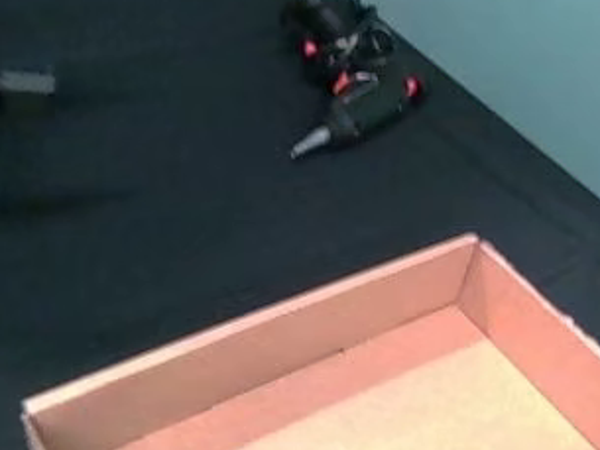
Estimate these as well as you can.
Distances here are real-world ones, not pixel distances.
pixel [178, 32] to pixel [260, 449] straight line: 12.8 inches
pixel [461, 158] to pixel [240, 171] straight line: 5.3 inches
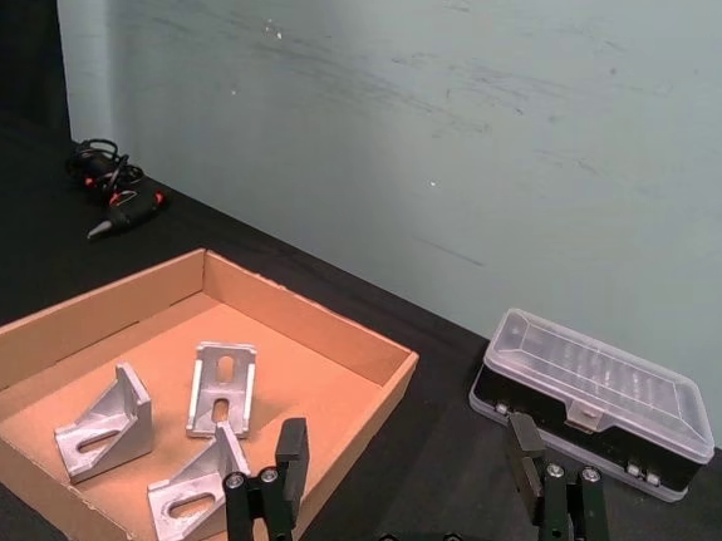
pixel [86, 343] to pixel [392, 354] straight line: 8.3 inches
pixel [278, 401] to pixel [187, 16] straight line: 31.5 inches
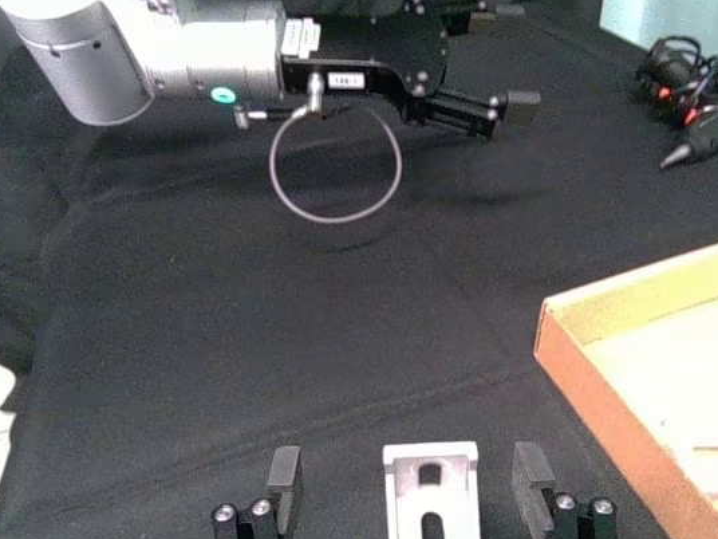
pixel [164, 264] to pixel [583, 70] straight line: 18.1 inches
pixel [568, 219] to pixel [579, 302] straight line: 5.0 inches
